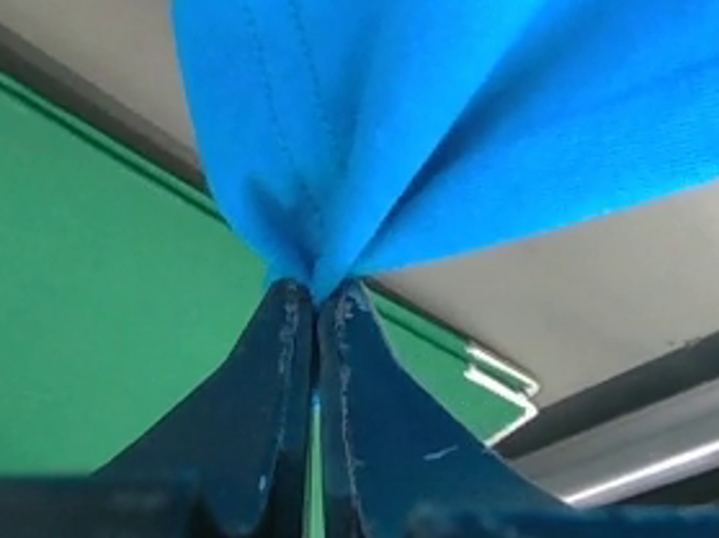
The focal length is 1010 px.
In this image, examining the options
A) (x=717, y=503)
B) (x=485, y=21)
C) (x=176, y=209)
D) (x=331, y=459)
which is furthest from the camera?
(x=176, y=209)

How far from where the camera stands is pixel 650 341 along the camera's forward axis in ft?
0.843

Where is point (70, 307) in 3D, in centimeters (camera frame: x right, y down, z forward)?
(-6.9, 0.9, 23.9)

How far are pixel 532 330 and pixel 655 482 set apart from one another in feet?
0.240

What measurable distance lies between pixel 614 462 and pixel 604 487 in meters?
0.011

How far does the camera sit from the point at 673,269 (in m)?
0.236

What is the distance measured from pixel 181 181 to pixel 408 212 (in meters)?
0.085

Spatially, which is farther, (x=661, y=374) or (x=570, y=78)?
(x=661, y=374)

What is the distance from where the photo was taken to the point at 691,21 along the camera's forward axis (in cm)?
12.8

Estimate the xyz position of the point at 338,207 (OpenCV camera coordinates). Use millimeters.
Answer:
(-3, -9, 145)

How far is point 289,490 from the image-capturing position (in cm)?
7.7

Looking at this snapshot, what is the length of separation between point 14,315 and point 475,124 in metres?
0.143

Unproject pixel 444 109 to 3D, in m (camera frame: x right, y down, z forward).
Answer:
(0.011, -0.022, 0.136)

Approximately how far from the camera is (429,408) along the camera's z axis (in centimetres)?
9.7

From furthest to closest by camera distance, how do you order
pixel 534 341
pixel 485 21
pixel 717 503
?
1. pixel 534 341
2. pixel 485 21
3. pixel 717 503

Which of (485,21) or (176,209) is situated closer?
(485,21)

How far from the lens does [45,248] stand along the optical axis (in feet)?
0.744

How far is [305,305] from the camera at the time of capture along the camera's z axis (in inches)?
5.16

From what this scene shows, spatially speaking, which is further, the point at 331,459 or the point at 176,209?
the point at 176,209

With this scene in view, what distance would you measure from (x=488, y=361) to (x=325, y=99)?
5.41 inches

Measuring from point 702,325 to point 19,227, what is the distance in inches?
6.42

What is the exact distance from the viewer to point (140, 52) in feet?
0.675

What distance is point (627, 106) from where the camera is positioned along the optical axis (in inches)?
5.34
